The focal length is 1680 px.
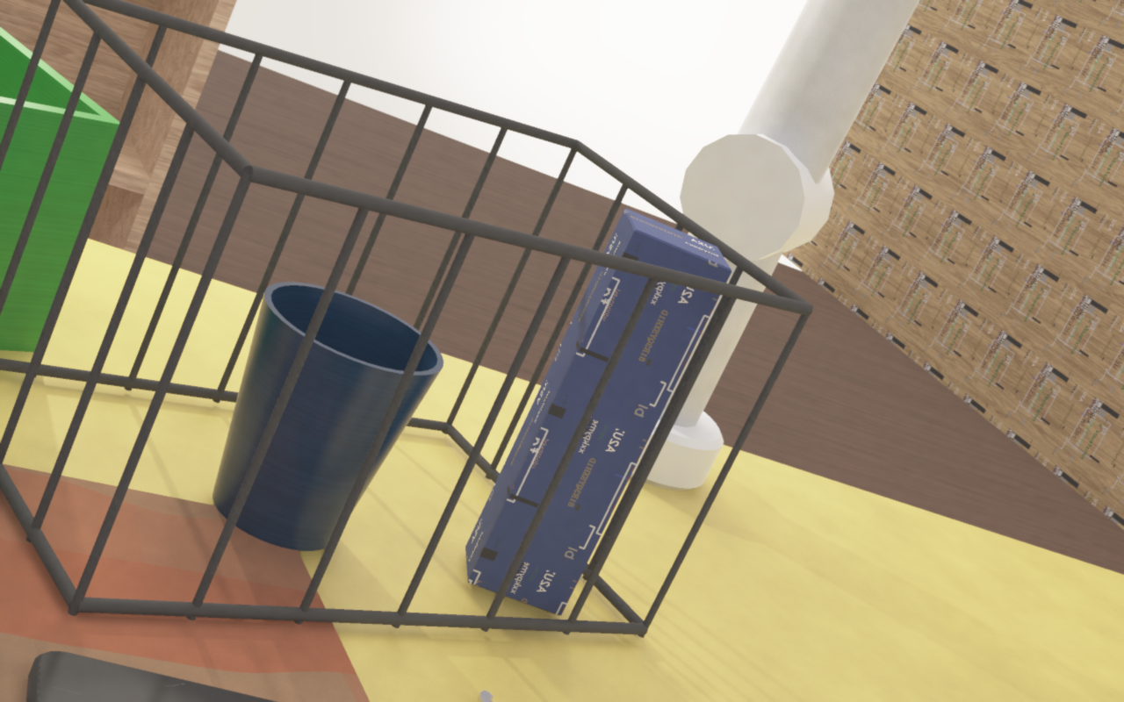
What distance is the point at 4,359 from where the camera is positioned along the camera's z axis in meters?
0.761

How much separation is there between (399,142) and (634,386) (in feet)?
14.193

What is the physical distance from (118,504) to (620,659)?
27.0 cm

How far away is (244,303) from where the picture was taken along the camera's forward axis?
0.992 meters

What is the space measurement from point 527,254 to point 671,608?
0.666 feet

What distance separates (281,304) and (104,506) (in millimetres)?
117

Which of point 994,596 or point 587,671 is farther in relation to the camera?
point 994,596

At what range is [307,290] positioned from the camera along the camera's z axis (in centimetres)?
74.7

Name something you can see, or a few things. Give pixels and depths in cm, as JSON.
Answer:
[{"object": "cup", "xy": [316, 411], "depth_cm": 69.5}]

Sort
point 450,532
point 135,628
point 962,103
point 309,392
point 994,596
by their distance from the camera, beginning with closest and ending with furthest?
point 135,628 → point 309,392 → point 450,532 → point 994,596 → point 962,103

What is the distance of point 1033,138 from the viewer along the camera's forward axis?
16.737ft

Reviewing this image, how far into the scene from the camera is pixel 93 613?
0.613 meters

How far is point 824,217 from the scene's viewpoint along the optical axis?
101.5 centimetres

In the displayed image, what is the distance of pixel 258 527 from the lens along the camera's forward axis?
2.361 ft

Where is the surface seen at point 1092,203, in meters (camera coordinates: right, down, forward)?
(1.527, -0.426, 4.838)

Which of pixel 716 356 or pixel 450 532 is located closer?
pixel 450 532

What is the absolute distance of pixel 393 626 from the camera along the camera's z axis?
702 mm

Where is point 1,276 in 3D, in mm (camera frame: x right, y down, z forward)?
(-256, -34, 768)
